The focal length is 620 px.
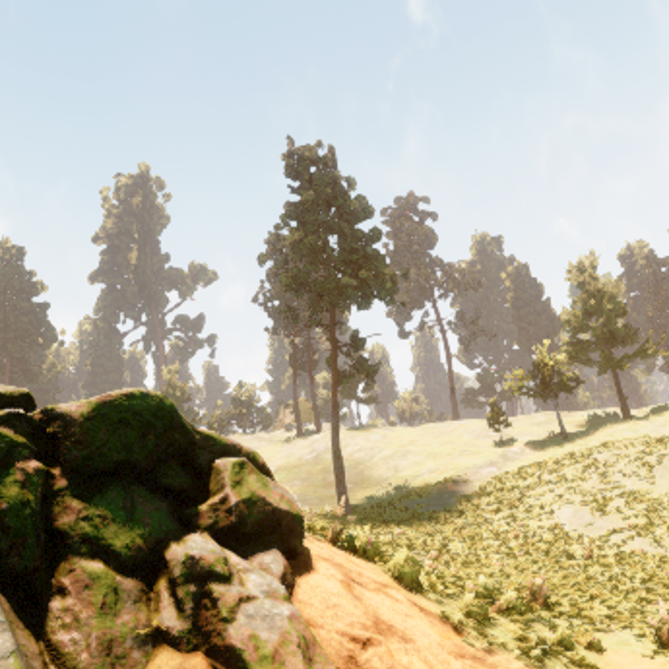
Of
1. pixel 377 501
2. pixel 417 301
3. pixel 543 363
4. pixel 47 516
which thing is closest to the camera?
pixel 47 516

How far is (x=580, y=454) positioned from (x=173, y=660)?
31.9 meters

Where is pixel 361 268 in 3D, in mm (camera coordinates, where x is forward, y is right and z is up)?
(37153, 1764, 3921)

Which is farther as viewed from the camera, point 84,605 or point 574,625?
point 574,625

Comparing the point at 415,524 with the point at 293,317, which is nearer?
the point at 415,524

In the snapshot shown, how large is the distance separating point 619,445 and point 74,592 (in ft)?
110

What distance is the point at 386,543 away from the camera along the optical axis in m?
26.2

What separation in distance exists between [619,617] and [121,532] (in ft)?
37.5

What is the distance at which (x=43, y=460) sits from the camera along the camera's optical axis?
8.35 metres

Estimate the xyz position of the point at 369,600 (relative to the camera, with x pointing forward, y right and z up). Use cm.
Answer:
(954, 57, -411)

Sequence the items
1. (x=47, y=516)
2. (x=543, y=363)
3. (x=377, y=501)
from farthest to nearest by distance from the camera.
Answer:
(x=543, y=363) > (x=377, y=501) > (x=47, y=516)

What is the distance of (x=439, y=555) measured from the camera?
23.9 m

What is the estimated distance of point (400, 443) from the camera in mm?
52944

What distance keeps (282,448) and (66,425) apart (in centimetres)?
5304

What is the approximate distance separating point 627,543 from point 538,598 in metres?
11.2

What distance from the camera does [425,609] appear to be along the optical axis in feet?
33.5

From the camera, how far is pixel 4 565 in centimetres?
738

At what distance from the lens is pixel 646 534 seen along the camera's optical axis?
909 inches

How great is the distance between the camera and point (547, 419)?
54631mm

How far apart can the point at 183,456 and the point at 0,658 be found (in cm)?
396

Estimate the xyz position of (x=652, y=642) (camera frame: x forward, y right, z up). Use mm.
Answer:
(12278, 6548, -6323)

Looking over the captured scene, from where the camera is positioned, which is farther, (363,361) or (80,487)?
(363,361)

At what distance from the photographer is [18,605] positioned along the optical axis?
7.47m
